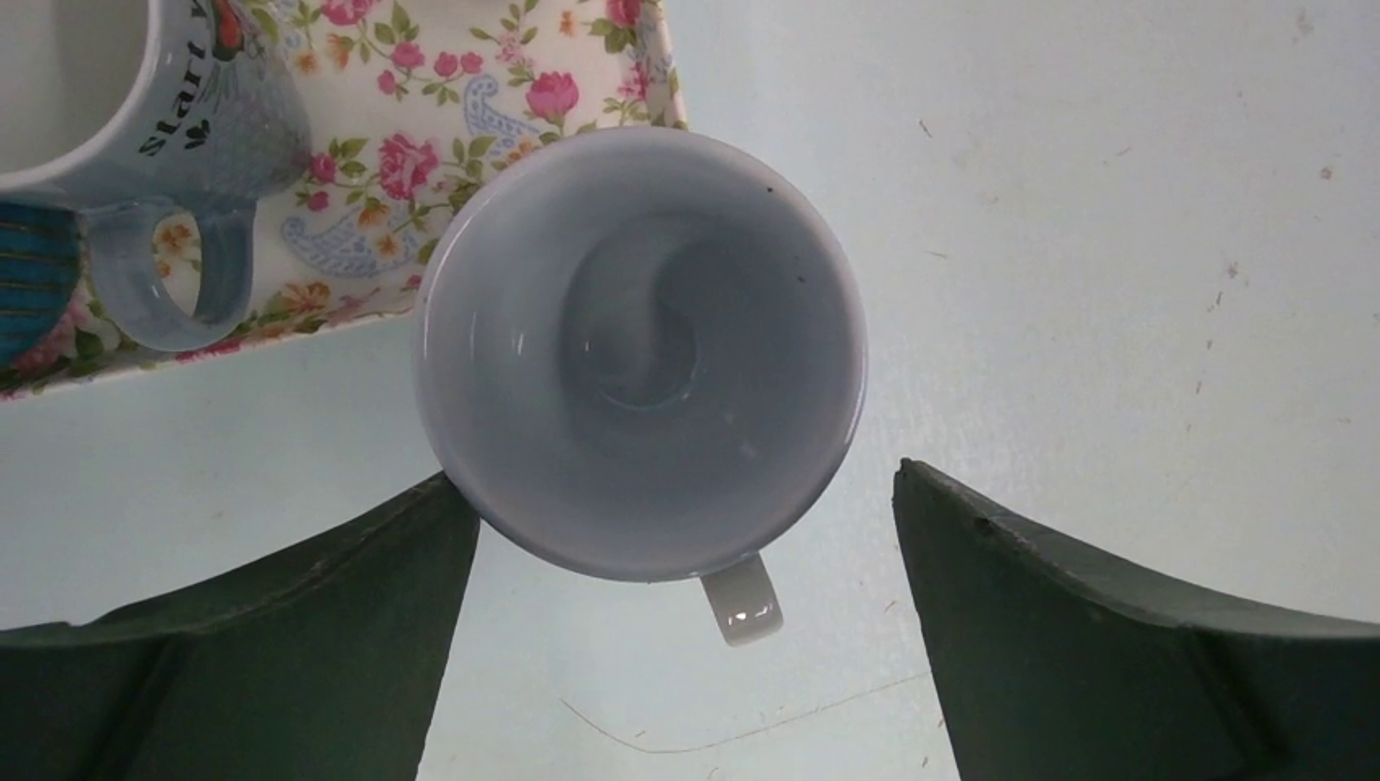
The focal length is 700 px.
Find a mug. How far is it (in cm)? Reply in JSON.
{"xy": [640, 349], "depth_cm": 18.3}
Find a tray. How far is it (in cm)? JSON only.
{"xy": [448, 85], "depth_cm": 21.3}
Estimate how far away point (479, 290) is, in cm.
14.0
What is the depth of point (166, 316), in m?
0.150
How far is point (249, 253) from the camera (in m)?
0.187
